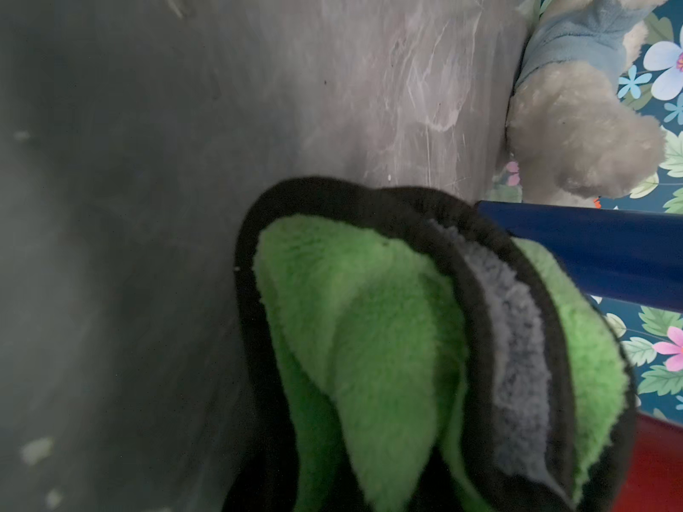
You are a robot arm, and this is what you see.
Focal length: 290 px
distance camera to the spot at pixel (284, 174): 9 centimetres
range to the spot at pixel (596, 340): 6 centimetres
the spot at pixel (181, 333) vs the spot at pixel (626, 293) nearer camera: the spot at pixel (181, 333)
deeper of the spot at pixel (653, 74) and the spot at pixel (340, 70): the spot at pixel (653, 74)
